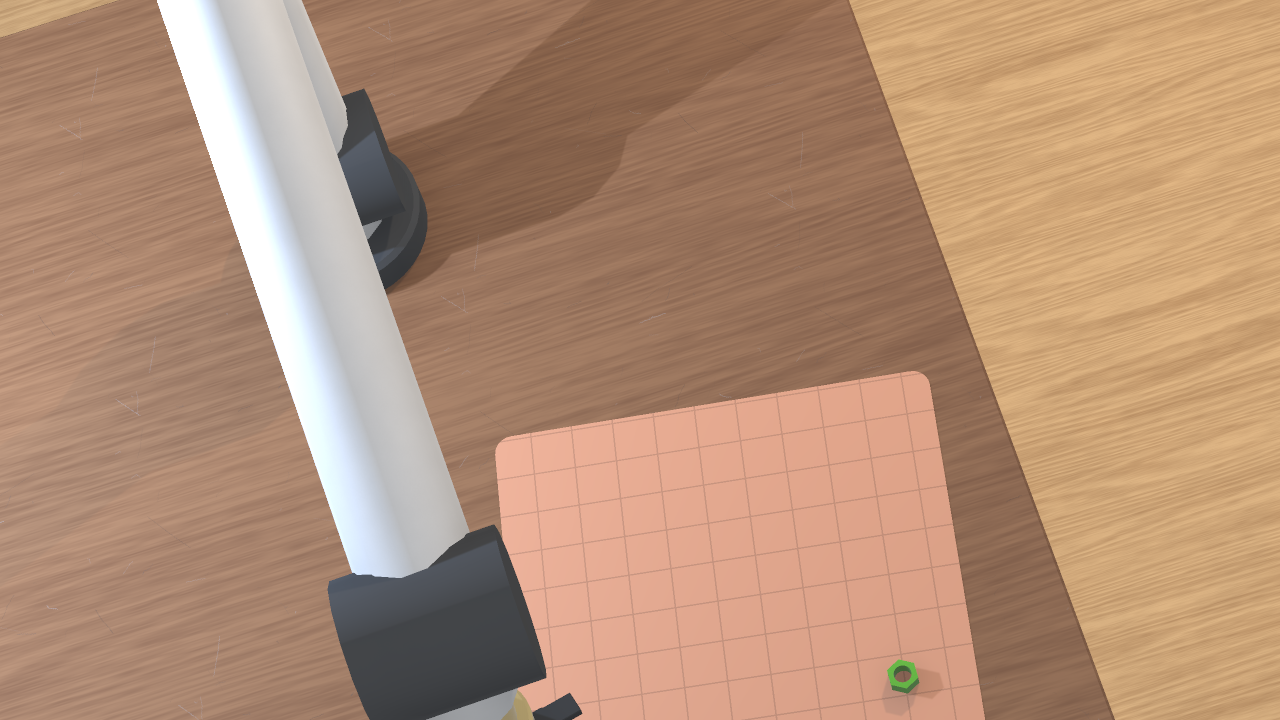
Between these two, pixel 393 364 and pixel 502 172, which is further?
pixel 502 172

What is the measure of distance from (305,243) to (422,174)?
51.9 cm

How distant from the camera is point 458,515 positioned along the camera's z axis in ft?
5.919

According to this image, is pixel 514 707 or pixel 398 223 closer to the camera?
pixel 514 707

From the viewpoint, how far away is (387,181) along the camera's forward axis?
2.199 meters

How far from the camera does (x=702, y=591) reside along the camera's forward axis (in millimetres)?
2137

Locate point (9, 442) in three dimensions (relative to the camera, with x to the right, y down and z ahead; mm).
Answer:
(-475, 62, 2282)

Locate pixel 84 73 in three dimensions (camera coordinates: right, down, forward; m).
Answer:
(-0.445, -0.230, 2.427)

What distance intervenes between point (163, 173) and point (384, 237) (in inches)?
8.43

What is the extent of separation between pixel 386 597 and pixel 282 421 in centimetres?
51.2

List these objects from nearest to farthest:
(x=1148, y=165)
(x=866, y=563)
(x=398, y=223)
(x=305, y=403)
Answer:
(x=305, y=403)
(x=866, y=563)
(x=398, y=223)
(x=1148, y=165)

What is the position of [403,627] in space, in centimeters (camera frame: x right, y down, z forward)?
(-13.7, 15.5, 175.5)

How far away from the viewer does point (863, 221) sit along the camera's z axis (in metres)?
2.253

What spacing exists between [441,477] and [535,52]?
0.645 metres

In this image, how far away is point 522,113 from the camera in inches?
92.29

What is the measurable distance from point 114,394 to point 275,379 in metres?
0.125

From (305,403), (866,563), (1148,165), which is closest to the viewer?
(305,403)

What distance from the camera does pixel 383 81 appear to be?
2.378 meters

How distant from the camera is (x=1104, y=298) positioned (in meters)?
3.086

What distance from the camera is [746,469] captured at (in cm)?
217.5

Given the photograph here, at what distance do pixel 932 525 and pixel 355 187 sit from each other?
482mm

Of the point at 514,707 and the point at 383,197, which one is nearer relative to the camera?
the point at 514,707

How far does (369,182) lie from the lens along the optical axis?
2.198m
